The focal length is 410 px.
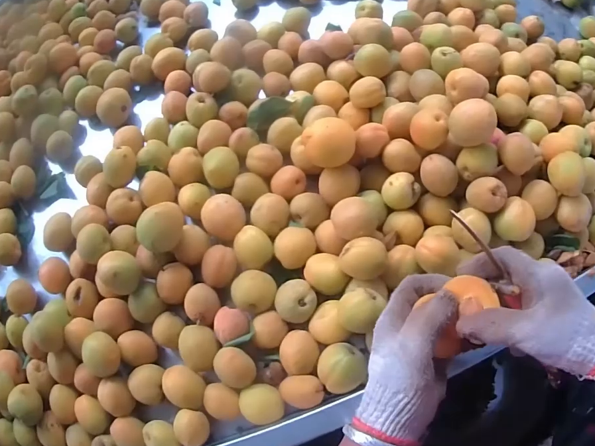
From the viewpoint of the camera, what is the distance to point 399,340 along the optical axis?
0.939 feet

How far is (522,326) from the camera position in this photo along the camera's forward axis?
0.813 feet

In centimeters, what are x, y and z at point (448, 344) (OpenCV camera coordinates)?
(11.8, 10.0, 30.5)

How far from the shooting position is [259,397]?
0.384 m

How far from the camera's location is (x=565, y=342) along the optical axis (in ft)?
0.767

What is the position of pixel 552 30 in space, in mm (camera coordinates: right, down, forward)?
(457, -373, 596)

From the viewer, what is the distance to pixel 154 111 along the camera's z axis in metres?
0.605

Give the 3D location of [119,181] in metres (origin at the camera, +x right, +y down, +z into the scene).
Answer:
(-0.223, -0.047, 0.468)

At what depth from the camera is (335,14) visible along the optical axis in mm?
627

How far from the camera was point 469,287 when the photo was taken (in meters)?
0.289

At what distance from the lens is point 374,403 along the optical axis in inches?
11.31

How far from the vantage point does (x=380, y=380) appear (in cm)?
28.8
